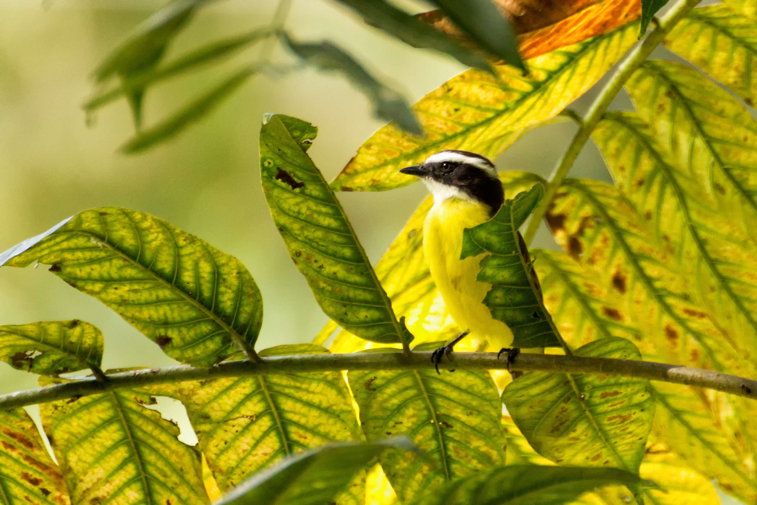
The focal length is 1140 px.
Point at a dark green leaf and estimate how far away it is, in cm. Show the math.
Pixel: (322, 232)
Endpoints: (267, 116), (378, 341)
Apparent size = √((378 - 267)² + (341 - 116)²) = 251 px
Real size ≈ 11.1 cm
Distance from the camera = focal length × real size / apparent size = 1140 × 11.1 / 251 = 50.4 cm
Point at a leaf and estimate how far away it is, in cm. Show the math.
Pixel: (483, 110)
Endpoints: (331, 183), (635, 38)
Apparent size = √((635 - 331)² + (183 - 38)²) = 337 px
Real size ≈ 16.7 cm
Distance from the camera = focal length × real size / apparent size = 1140 × 16.7 / 337 = 56.5 cm
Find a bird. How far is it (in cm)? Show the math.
Pixel: (443, 241)
Endpoints: (451, 149), (471, 335)
Apparent size = √((471 - 451)² + (335 - 149)²) = 187 px
Real size ≈ 11.5 cm
Distance from the camera = focal length × real size / apparent size = 1140 × 11.5 / 187 = 70.1 cm
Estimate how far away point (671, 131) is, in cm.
58.5
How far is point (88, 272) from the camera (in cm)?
50.0
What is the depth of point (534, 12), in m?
0.480
